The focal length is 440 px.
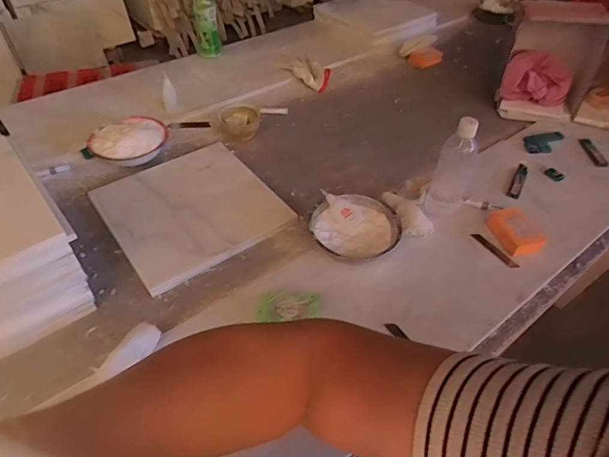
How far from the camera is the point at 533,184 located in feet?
3.185

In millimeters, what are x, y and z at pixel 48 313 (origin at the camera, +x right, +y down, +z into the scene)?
(-391, 130, 666)

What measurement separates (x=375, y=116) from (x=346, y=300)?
741mm

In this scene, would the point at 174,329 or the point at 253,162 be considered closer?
the point at 174,329

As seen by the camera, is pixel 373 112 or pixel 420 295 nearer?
pixel 420 295

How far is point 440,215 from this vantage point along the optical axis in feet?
2.758

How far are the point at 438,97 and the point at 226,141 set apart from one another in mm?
628

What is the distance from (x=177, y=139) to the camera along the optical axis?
105.6 cm

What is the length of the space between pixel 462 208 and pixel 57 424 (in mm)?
829

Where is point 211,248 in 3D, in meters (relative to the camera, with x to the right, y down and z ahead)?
(-0.171, 0.036, 0.798)

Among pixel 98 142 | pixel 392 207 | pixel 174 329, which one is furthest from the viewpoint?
pixel 98 142

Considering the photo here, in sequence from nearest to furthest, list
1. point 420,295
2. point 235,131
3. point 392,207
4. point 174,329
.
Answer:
point 174,329
point 420,295
point 392,207
point 235,131

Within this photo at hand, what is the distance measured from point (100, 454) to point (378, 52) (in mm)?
1353

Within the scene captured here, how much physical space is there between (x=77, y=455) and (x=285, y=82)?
3.867 feet

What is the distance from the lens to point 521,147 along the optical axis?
104.6 centimetres

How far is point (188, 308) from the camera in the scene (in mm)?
711

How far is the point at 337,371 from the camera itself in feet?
0.913

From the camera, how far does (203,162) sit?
0.944 m

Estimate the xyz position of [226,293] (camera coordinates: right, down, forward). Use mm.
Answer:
(-132, 110, 734)

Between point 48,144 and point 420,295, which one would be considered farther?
point 48,144

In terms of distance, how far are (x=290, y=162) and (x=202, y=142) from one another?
217 millimetres

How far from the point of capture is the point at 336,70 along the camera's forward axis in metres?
1.367

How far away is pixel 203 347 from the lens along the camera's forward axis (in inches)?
10.44
